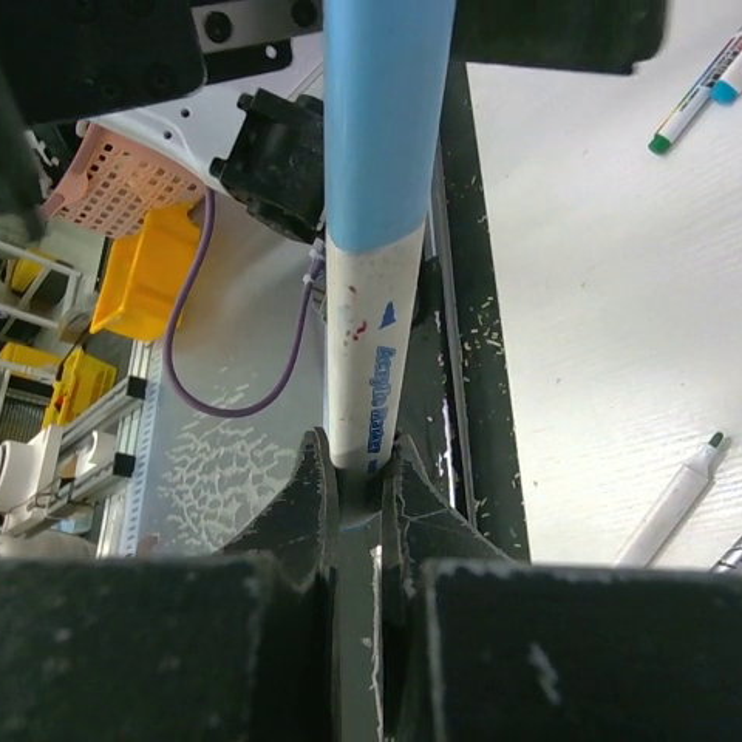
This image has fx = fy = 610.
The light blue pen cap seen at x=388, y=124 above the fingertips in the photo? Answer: Yes.
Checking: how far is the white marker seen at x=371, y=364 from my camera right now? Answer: 0.094m.
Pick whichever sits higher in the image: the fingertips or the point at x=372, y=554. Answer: The fingertips.
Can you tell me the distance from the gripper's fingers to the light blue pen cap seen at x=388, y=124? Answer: 0.096m.
